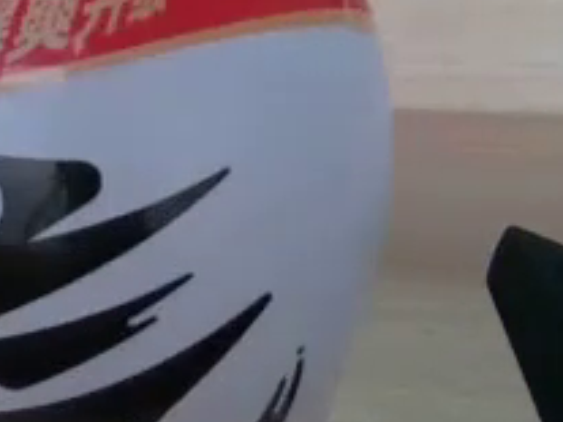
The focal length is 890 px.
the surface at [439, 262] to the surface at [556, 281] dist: 9 in.
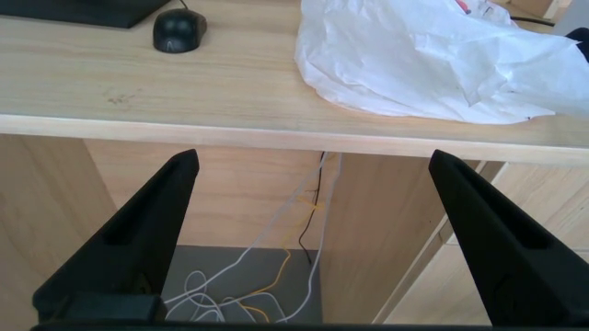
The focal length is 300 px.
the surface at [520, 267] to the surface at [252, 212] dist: 39 in.
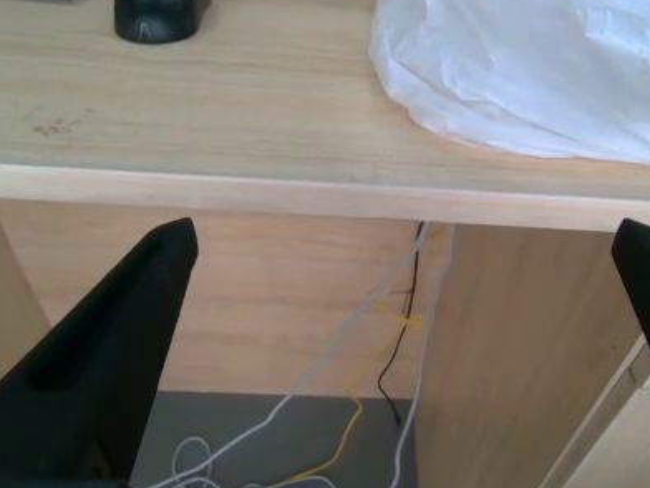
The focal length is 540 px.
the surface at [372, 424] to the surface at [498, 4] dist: 40 in.
